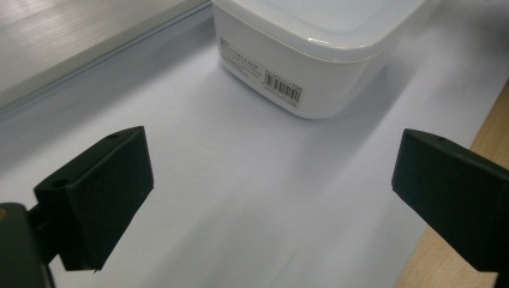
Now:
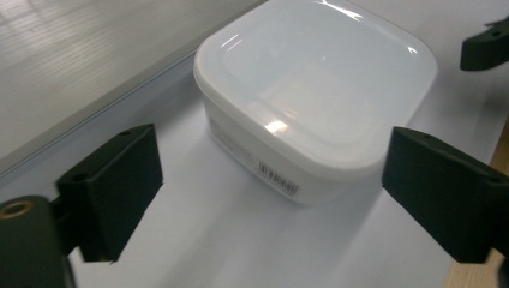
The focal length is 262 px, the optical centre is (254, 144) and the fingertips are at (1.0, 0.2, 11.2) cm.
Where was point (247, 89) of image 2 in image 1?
out of view
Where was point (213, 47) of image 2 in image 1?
out of view
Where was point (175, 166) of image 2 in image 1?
[187, 100]
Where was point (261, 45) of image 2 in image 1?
out of view
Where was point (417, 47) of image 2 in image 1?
out of view
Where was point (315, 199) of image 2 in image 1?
[323, 107]
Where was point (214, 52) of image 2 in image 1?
out of view
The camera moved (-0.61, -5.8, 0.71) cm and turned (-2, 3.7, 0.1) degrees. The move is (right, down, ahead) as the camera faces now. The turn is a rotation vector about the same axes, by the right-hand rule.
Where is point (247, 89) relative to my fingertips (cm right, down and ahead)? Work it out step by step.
Match in image 1: out of view, so can't triangulate
Estimated depth ≈ 13.1 cm
Right of the camera = (x - centre x) · depth / focal length = (247 - 254) · 13.1 / 262 = -0.4 cm
Down from the camera = (y - centre y) · depth / focal length = (89 - 144) · 13.1 / 262 = -2.8 cm
From the fingertips = (right, down, depth) - fingertips = (-0.4, -2.8, 13.1) - (1.0, 0.2, 11.2) = (-1.4, -3.0, 1.9) cm
Between the fingers? no
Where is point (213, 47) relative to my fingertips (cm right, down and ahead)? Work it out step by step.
Match in image 1: out of view, so can't triangulate
Estimated depth ≈ 14.4 cm
Right of the camera = (x - centre x) · depth / focal length = (213 - 254) · 14.4 / 262 = -2.3 cm
Down from the camera = (y - centre y) · depth / focal length = (47 - 144) · 14.4 / 262 = -5.3 cm
From the fingertips = (right, down, depth) - fingertips = (-2.3, -5.3, 14.4) - (1.0, 0.2, 11.2) = (-3.3, -5.5, 3.2) cm
Between the fingers? no
